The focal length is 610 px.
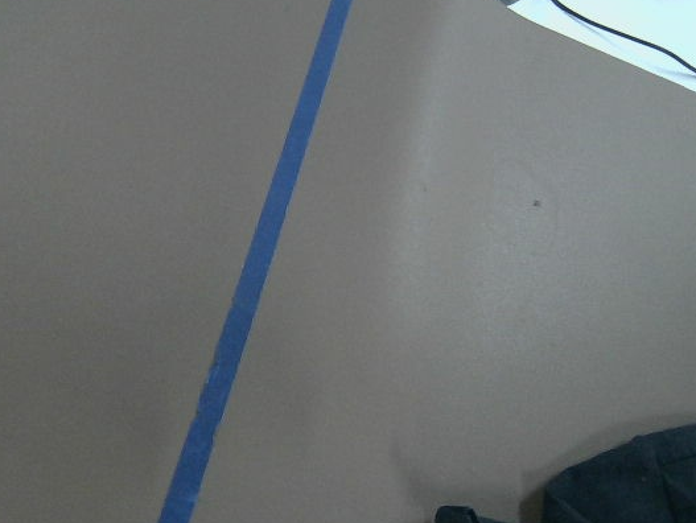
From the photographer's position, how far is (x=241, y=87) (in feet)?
0.92

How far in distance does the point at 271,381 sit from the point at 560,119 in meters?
0.21

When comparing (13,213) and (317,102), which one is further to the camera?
(317,102)

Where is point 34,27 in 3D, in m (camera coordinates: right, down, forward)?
(-0.133, -0.099, 0.262)

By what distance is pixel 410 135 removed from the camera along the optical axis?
0.30m

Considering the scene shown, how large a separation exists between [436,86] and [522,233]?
0.09 m

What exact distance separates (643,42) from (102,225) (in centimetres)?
49.5

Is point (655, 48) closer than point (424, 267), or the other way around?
point (424, 267)

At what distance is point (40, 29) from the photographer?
26.3 cm

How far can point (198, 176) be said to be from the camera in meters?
0.26

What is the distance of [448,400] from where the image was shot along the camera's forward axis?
0.25m

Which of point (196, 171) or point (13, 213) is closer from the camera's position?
point (13, 213)

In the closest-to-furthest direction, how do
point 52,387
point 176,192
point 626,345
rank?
point 52,387
point 176,192
point 626,345

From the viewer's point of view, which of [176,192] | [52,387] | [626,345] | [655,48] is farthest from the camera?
[655,48]

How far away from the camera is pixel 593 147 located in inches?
12.88

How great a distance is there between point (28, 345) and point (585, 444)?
8.85 inches

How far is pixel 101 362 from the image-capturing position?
0.22 m

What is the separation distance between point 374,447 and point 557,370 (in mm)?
93

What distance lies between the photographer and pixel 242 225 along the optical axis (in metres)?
0.25

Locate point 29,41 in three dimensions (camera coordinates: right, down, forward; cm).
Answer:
(-13.3, -9.2, 25.9)

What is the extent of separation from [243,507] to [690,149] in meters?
0.30

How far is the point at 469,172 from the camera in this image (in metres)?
0.30

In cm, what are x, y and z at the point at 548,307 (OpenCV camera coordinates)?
(9.2, 2.1, 28.2)
